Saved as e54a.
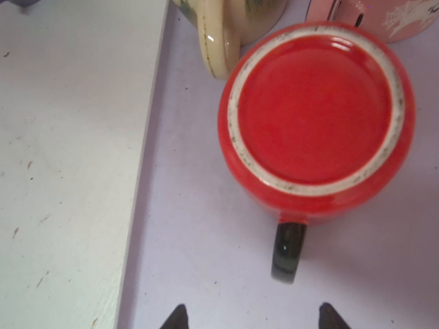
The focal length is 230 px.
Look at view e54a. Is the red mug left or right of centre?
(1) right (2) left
(1) right
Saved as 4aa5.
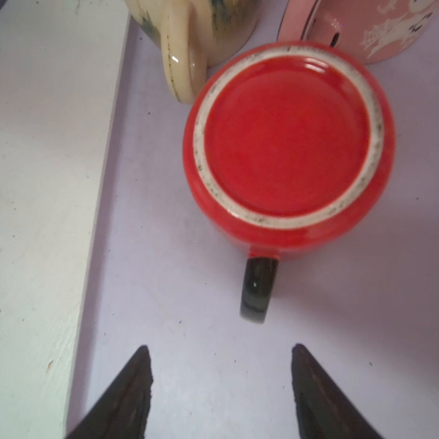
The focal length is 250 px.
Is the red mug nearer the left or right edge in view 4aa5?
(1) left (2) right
(2) right
